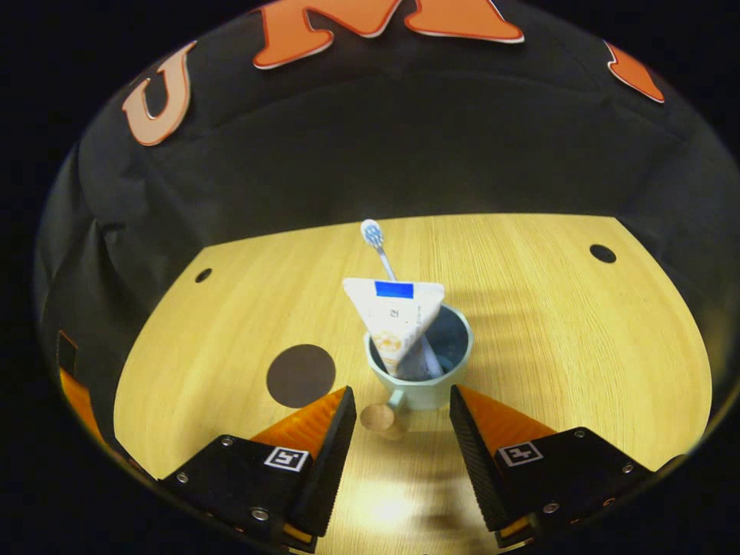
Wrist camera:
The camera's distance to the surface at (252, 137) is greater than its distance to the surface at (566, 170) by 0.055m.
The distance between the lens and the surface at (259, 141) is 0.333m.
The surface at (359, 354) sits 0.263m from the camera.
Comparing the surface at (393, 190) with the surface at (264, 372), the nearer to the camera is the surface at (264, 372).
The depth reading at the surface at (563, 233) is 0.320m.
